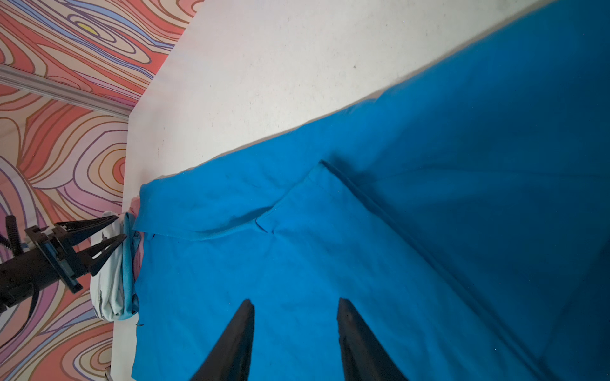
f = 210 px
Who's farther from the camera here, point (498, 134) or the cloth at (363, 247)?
cloth at (363, 247)
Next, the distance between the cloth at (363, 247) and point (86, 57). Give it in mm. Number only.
759
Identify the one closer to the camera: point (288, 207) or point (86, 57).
point (288, 207)
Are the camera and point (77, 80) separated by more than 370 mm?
Yes.
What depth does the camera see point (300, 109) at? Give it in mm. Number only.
197
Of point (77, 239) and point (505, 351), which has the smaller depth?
point (505, 351)
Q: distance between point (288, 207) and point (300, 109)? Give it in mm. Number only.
86
